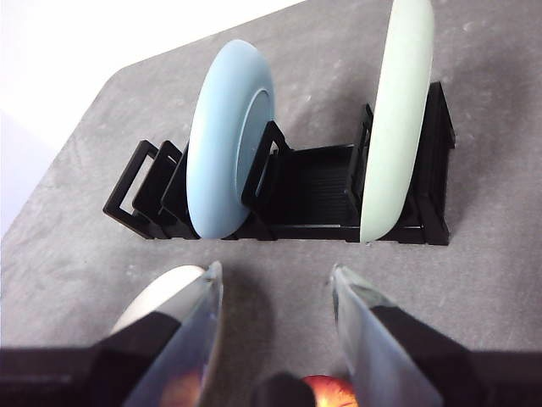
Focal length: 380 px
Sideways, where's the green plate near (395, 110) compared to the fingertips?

Right by 67 mm.

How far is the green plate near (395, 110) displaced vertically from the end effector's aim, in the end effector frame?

Up by 42 mm.

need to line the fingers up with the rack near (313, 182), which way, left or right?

Right.

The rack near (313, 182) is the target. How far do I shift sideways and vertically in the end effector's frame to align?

Right by 43 mm, then down by 67 mm.

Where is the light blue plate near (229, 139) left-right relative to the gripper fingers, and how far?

Left by 39 mm.

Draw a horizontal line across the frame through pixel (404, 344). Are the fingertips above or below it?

Above.

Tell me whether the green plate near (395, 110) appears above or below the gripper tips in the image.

Above.

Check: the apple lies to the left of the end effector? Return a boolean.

False

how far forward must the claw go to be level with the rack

About 308 mm.

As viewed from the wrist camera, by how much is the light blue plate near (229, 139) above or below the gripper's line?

Up by 7 mm.

